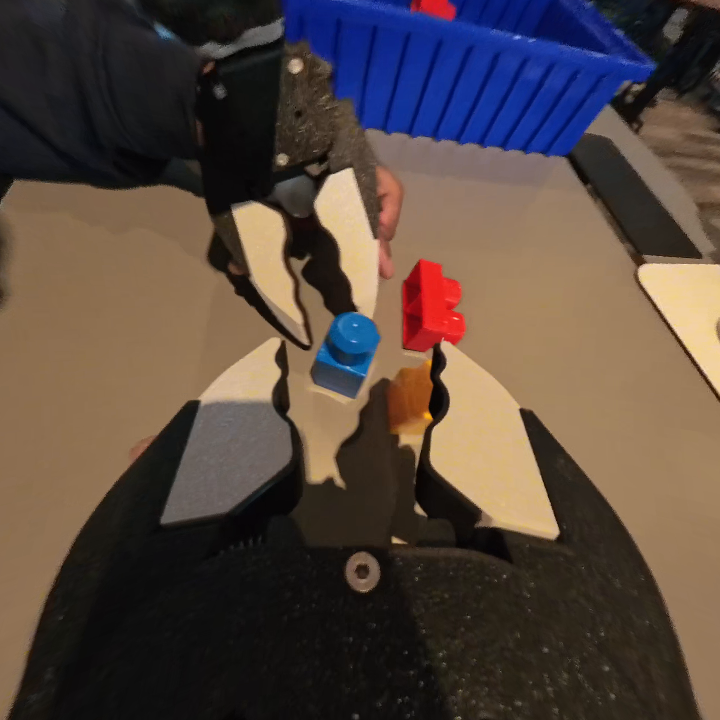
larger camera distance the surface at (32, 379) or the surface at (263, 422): surface at (32, 379)
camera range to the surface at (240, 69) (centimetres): 15.1
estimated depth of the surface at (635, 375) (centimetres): 25.9
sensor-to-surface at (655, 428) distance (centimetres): 23.6
